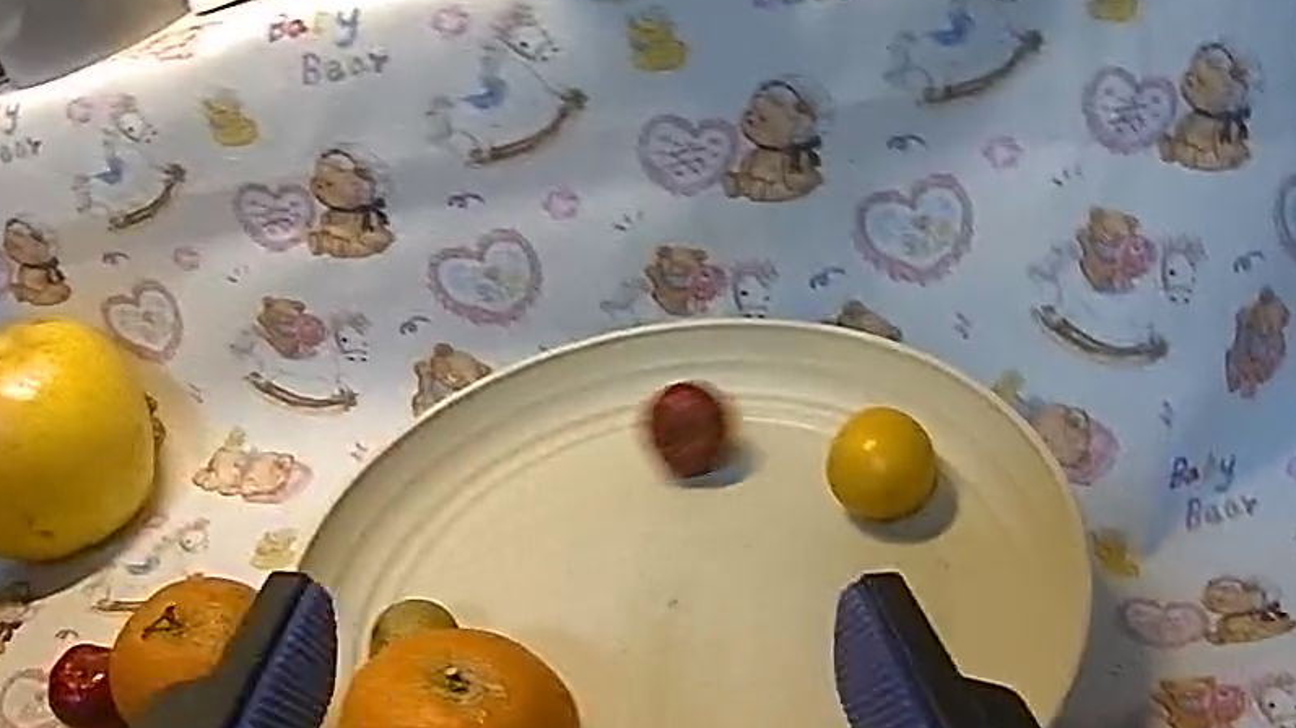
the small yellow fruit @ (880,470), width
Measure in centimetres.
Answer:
2.9cm.
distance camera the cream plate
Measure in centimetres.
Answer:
28.3cm.
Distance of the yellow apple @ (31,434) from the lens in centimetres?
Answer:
28.1cm.
